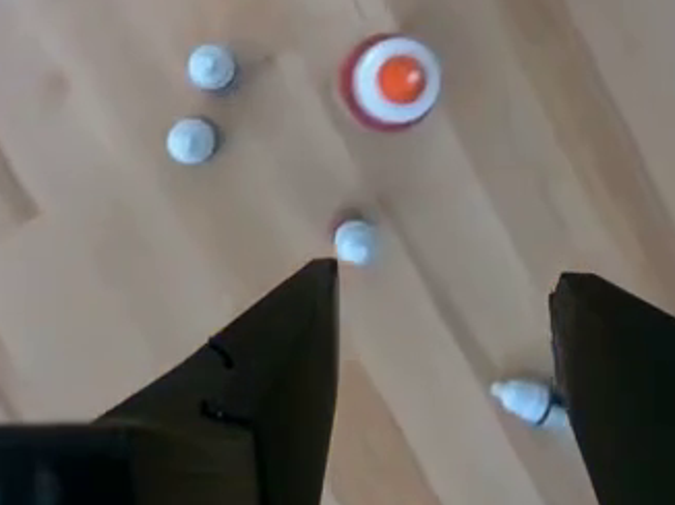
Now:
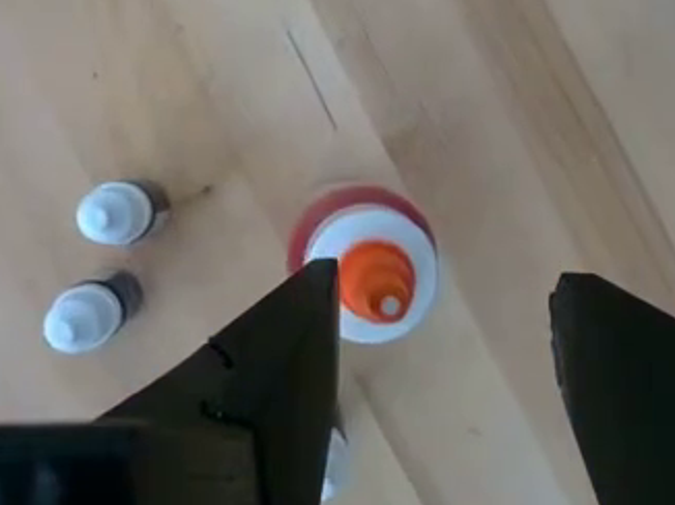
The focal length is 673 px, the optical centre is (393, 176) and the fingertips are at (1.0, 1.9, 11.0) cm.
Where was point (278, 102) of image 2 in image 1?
out of view
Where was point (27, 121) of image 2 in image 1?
[135, 8]
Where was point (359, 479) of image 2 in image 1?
[382, 266]
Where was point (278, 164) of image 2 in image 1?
[319, 42]
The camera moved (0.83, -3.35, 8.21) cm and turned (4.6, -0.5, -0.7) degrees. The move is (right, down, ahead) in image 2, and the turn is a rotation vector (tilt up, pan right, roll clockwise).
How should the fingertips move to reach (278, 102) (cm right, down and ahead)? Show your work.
Match in image 1: out of view, so can't triangulate
Depth ≈ 22.3 cm
Right of the camera = (x - centre x) * depth / focal length = (278 - 393) * 22.3 / 673 = -3.8 cm
Down from the camera = (y - centre y) * depth / focal length = (102 - 176) * 22.3 / 673 = -2.5 cm
Offset = (right, down, depth) - fingertips = (-3.8, -2.5, 22.3) - (1.0, 1.9, 11.0) = (-4.8, -4.4, 11.3) cm
Would the fingertips close on that exact spot? no
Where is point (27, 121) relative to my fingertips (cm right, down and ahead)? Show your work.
Match in image 1: (135, 8)
Lens distortion: small
With the camera's turn undone = (135, 8) rotated by (-4.6, 0.5, 0.7) degrees = (148, 62)
Parallax in x = 148 - 27 = 121 px
Pixels from centre = 148 - 393 = -245 px
Depth = (focal length * move right - pixels from centre * move ahead) / parallax = (673 * 0.83 - (-245) * 8.21) / 121 = (558.59 - (-2011.45)) / 121 = 2570.04 / 121 = 21.2 cm
Right of the camera = (x - centre x) * depth / focal length = (27 - 393) * 21.2 / 673 = -11.5 cm
Down from the camera = (y - centre y) * depth / focal length = (121 - 176) * 21.2 / 673 = -1.7 cm
Offset = (right, down, depth) - fingertips = (-11.5, -1.7, 21.2) - (1.0, 1.9, 11.0) = (-12.5, -3.6, 10.2) cm
Would the fingertips close on that exact spot? no
